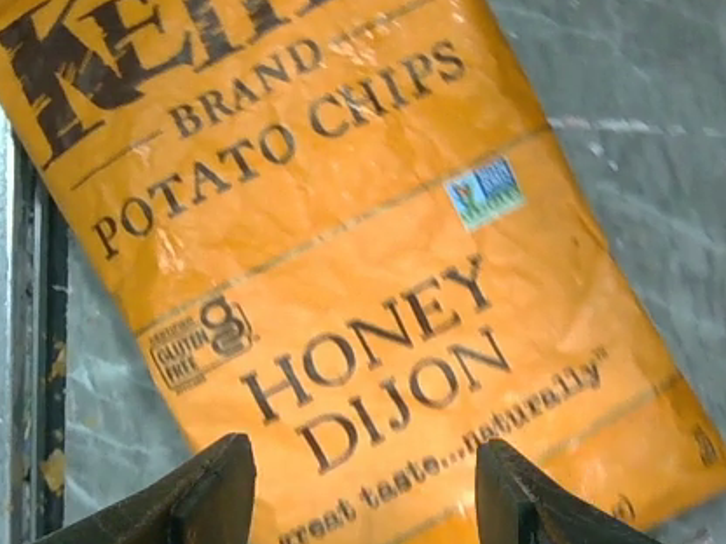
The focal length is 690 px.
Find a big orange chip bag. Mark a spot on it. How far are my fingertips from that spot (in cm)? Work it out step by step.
Where the fingertips would meet: at (375, 444), depth ≈ 14.9 cm
Big orange chip bag: at (342, 250), depth ≈ 22.5 cm
Forward = object depth - fingertip depth = 22.5 - 14.9 = 7.6 cm
Right of the fingertips ≈ -1.2 cm
Down from the fingertips ≈ -5.5 cm
Distance = sqrt(forward^2 + right^2 + down^2) = sqrt(7.6^2 + (-1.2)^2 + (-5.5)^2) = 9.5 cm
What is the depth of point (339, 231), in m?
0.225
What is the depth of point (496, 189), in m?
0.228
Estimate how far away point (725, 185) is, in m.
0.256
